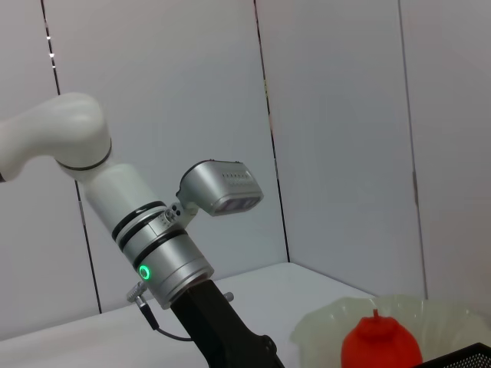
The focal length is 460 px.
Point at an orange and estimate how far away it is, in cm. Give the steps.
Pixel: (380, 345)
Endpoints: (344, 338), (415, 338)
Apparent size = 415 - 344 = 71 px
Real size ≈ 7.5 cm
Depth = focal length * real size / apparent size = 460 * 7.5 / 71 = 48.6 cm
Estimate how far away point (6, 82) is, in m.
0.785
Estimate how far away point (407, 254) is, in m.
0.683
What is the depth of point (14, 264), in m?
0.811
